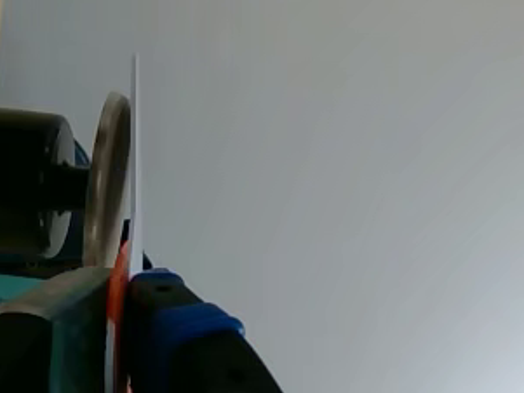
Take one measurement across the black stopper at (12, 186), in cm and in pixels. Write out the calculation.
True size ≈ 3.5 cm
Endpoints: (11, 252), (14, 109)
Apparent size = sqrt((14 - 11)^2 + (252 - 109)^2) = 143 px
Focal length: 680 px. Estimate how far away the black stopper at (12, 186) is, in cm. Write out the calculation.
Distance from the camera = focal length * true size / apparent size = 680 * 3.5 / 143 = 16.6 cm
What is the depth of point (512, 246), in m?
1.055
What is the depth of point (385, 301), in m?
1.119
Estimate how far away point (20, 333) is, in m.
0.095
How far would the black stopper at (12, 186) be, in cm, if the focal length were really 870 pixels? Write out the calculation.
Distance from the camera = focal length * true size / apparent size = 870 * 3.5 / 143 = 21.3 cm
